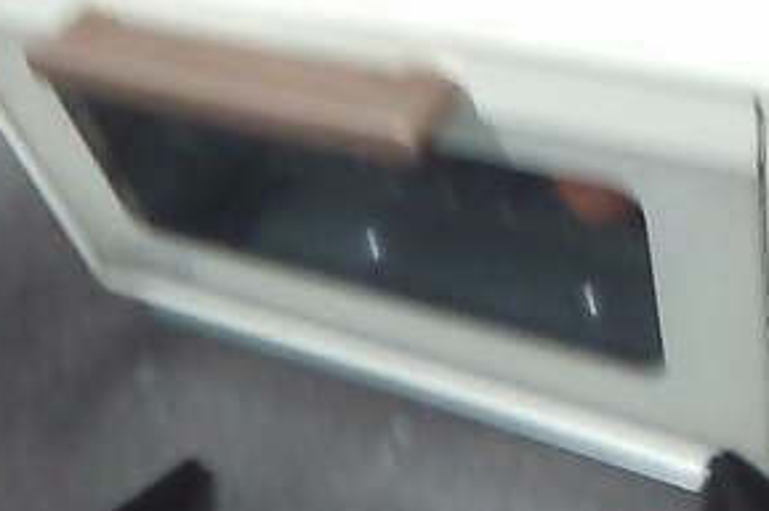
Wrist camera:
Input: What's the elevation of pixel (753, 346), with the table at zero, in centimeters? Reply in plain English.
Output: It's 10.1 centimetres up.
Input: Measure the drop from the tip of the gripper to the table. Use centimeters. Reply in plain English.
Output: I'd estimate 28.1 centimetres.
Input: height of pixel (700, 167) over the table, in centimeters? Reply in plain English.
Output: It's 17.2 centimetres up.
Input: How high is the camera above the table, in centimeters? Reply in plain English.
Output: It's 38.9 centimetres up.
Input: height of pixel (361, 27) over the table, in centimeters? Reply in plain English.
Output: It's 20.1 centimetres up.
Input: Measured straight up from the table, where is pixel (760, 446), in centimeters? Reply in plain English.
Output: Its height is 4.9 centimetres.
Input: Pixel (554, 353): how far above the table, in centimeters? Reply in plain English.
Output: It's 6.4 centimetres up.
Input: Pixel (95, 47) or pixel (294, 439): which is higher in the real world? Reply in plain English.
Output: Pixel (95, 47) is higher.
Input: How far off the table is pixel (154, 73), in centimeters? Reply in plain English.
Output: It's 19.1 centimetres up.
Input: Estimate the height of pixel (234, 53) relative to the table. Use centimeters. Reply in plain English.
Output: Its height is 19.0 centimetres.
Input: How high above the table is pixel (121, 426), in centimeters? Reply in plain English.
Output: Its height is 0.0 centimetres.
